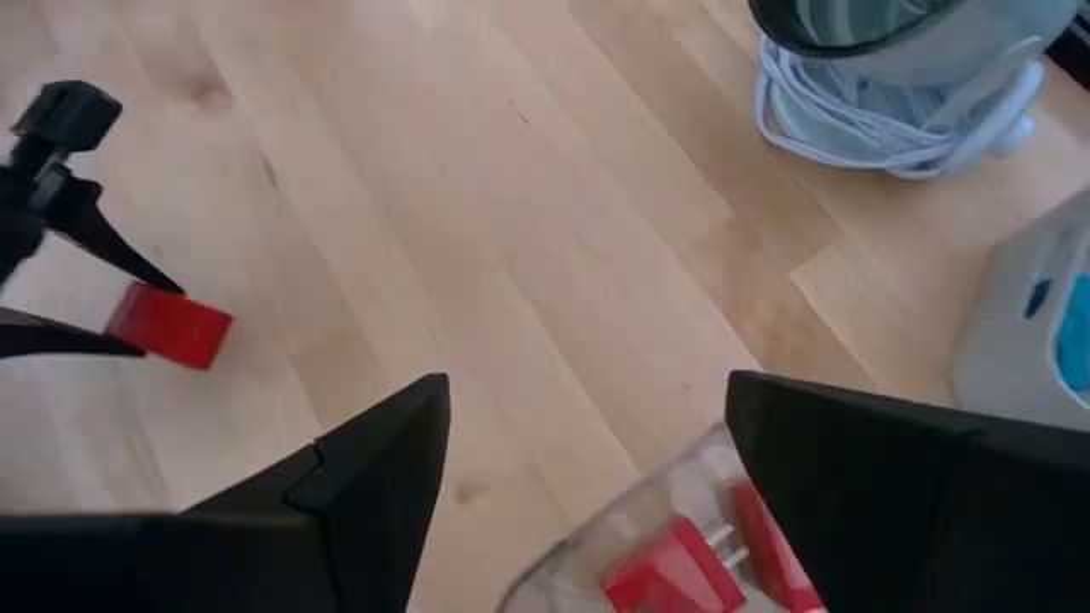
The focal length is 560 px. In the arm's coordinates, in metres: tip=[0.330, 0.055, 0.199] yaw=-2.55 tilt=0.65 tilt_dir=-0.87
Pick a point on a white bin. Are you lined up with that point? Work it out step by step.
White bin: pixel (1005, 375)
Spot straight below the gripper: (590, 443)
Error right in the picture ≈ 0.202 m
Error up in the picture ≈ 0.030 m
Picture right, in the arm's axes = (cos(yaw), sin(yaw)) = (cos(-2.55), sin(-2.55)) = (-0.830, -0.558)
Picture up, in the arm's axes = (-sin(yaw), cos(yaw)) = (0.558, -0.830)
Move = error right * picture right + error up * picture up = 0.202 * (-0.830, -0.558) + 0.030 * (0.558, -0.830) = (-0.151, -0.138) m
Target = tip + move = (0.330, 0.055) + (-0.151, -0.138) = (0.179, -0.083) m
Length of the move = sqrt((-0.151)^2 + (-0.138)^2) = 0.205 m
Lined up (within 0.02 m)? 0.205 >= 0.02, so no
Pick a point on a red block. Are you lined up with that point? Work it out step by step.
Red block: pixel (160, 322)
Spot straight below the gripper: (590, 443)
Error right in the picture ≈ -0.245 m
Error up in the picture ≈ 0.064 m
Picture right, in the arm's axes = (cos(yaw), sin(yaw)) = (cos(-2.55), sin(-2.55)) = (-0.830, -0.558)
Picture up, in the arm's axes = (-sin(yaw), cos(yaw)) = (0.558, -0.830)
Move = error right * picture right + error up * picture up = -0.245 * (-0.830, -0.558) + 0.064 * (0.558, -0.830) = (0.239, 0.084) m
Target = tip + move = (0.330, 0.055) + (0.239, 0.084) = (0.569, 0.139) m
Length of the move = sqrt(0.239^2 + 0.084^2) = 0.253 m
Lined up (within 0.02 m)? 0.253 >= 0.02, so no
